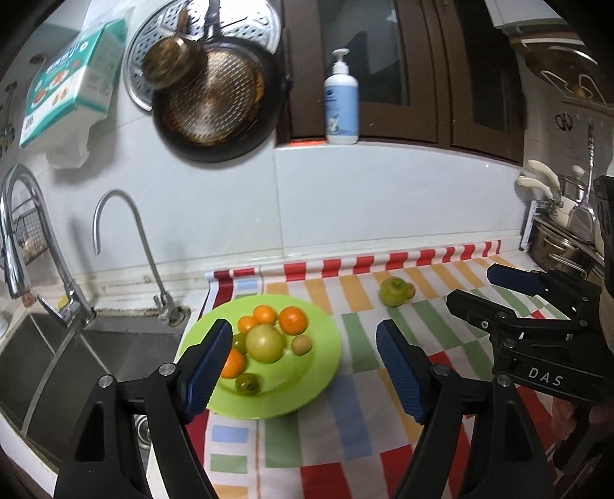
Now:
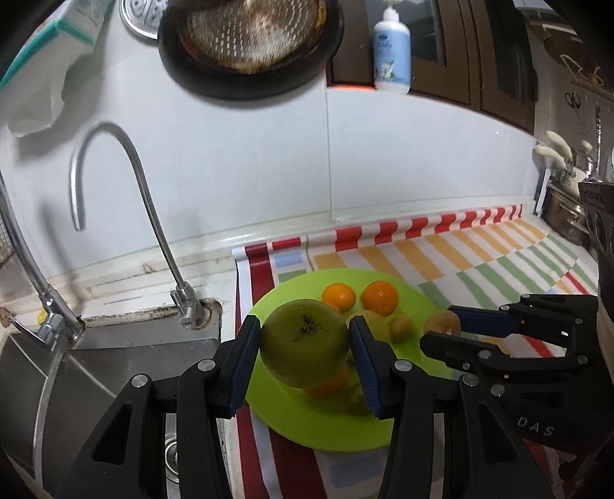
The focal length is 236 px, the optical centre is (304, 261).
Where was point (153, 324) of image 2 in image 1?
[144, 319]
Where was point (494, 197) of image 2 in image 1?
[465, 233]
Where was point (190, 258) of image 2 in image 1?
[176, 275]
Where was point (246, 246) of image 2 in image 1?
[215, 271]
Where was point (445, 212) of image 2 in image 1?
[396, 251]
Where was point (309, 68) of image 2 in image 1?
[256, 135]
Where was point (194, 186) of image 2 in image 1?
[180, 223]
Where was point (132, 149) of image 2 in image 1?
[133, 205]
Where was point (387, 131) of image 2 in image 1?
[330, 181]
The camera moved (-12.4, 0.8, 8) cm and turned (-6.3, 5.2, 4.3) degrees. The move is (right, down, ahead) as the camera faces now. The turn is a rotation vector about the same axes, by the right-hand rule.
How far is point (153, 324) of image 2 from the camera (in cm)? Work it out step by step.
Match in image 1: (144, 319)
Lens distortion: too large to triangulate
Estimated depth ≈ 28.4 cm
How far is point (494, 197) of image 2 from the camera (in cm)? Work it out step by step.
Match in image 1: (465, 233)
Lens distortion: too large to triangulate
Estimated depth ≈ 41.8 cm
